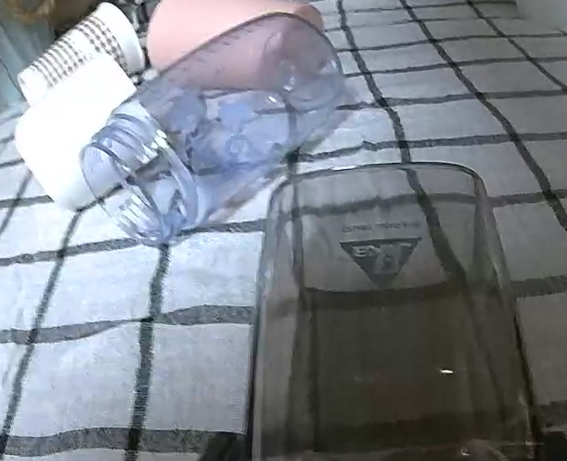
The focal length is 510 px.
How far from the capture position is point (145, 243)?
23.1cm

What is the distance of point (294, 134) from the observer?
9.78 inches

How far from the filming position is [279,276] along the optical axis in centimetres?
19.1

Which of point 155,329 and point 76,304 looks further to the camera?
point 76,304

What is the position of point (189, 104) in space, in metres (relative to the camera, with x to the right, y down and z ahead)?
(-0.040, -0.053, 0.209)

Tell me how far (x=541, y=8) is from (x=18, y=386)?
1.544ft

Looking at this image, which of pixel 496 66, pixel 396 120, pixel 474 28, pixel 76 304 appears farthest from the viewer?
pixel 474 28

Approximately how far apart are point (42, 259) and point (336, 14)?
0.35 meters

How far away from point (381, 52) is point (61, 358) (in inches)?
11.83

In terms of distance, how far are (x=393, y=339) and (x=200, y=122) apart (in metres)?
0.12

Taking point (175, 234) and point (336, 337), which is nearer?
point (336, 337)

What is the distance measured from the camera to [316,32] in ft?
0.80

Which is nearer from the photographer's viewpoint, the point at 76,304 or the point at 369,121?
the point at 76,304

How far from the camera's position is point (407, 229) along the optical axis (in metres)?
0.20

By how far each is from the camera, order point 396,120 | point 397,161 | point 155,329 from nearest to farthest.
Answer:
point 155,329 → point 397,161 → point 396,120

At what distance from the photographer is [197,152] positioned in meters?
0.21

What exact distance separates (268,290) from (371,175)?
7.6 centimetres

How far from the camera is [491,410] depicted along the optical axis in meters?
0.13

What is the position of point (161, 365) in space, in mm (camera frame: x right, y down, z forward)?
(-45, 47, 175)

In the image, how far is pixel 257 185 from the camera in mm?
249

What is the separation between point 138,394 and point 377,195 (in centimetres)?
12.5

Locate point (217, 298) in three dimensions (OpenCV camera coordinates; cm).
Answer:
(-2.6, 2.5, 19.5)

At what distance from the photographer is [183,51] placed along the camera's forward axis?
1.083 ft
